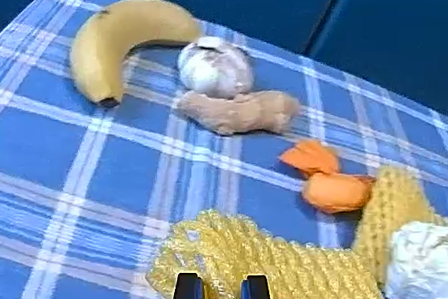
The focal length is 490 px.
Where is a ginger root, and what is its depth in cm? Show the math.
Pixel: (269, 109)
Endpoints: (180, 113), (297, 113)
Span in the image = 297 - 180 = 117 px
Physical span ≈ 8.6 cm
Distance = focal length · physical span / span in the image = 490 · 8.6 / 117 = 36.0 cm
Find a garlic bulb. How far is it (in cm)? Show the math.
Pixel: (212, 65)
Endpoints: (180, 55), (252, 80)
Span in the image = √((252 - 180)² + (80 - 55)²) = 76 px
Physical span ≈ 5.6 cm
Distance = focal length · physical span / span in the image = 490 · 5.6 / 76 = 36.1 cm
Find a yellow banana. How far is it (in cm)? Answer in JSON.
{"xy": [129, 23], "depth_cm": 34.5}
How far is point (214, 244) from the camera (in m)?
0.133
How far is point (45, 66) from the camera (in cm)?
32.1
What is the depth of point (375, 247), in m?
0.274
